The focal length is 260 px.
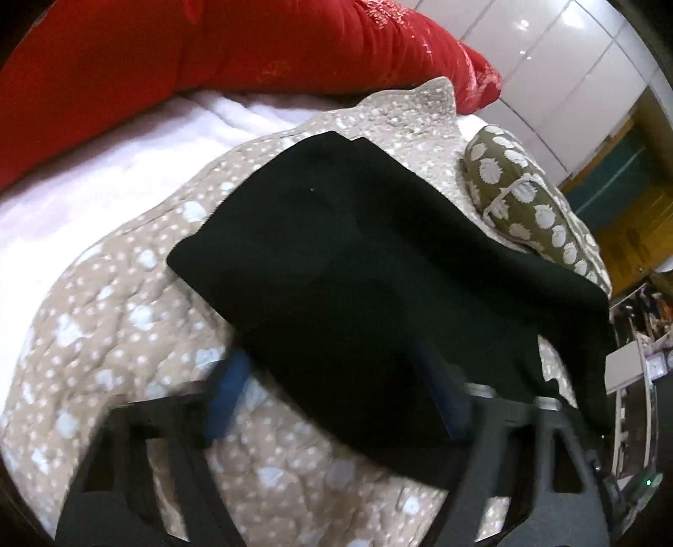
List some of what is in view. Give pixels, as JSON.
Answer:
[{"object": "long red bolster", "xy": [210, 55]}, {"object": "white sheet", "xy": [84, 189]}, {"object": "beige dotted quilt", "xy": [105, 337]}]

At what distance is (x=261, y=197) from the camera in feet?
0.458

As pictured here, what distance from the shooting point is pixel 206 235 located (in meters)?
0.115

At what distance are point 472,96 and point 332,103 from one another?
0.666 metres

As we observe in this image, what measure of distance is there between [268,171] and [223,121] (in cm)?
10.0

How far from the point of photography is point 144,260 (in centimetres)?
10.2

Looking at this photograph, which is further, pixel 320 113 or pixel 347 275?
pixel 320 113

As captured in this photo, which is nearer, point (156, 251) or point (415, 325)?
point (156, 251)

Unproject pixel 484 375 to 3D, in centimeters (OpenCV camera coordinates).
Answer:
(10.5, 6.9, 14.8)

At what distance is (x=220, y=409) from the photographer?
0.252 ft

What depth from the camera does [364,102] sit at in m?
0.291

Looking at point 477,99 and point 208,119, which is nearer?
point 208,119

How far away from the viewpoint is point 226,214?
130 mm

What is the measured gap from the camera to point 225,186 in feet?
0.465

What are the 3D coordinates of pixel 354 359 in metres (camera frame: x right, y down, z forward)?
(0.010, 0.037, 0.111)

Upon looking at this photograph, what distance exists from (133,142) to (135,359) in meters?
0.173

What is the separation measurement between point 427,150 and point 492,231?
15.7 centimetres

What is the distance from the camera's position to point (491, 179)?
0.909 ft
